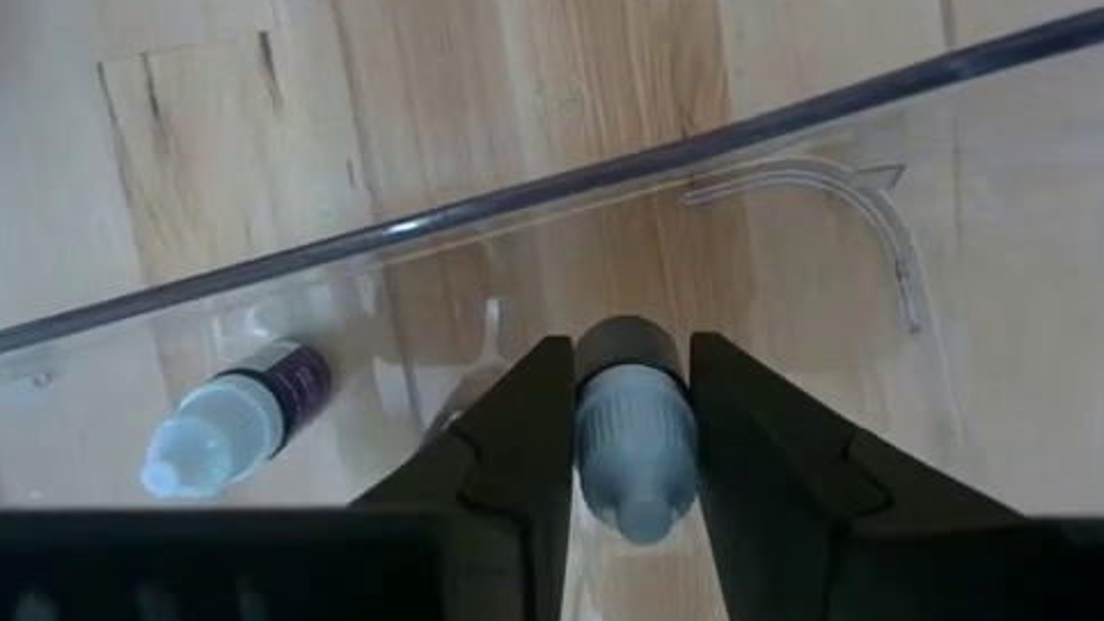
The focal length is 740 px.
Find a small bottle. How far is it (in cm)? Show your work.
Position in the image: (241, 415)
Opposite edges: (204, 385), (263, 461)
Size in the image = √((263 − 204)² + (461 − 385)²) = 96 px
True size ≈ 1.7 cm
Depth = focal length × true size / size in the image = 740 × 1.7 / 96 = 13.1 cm
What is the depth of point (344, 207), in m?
0.159
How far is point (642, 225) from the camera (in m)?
0.157
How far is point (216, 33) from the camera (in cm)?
15.6
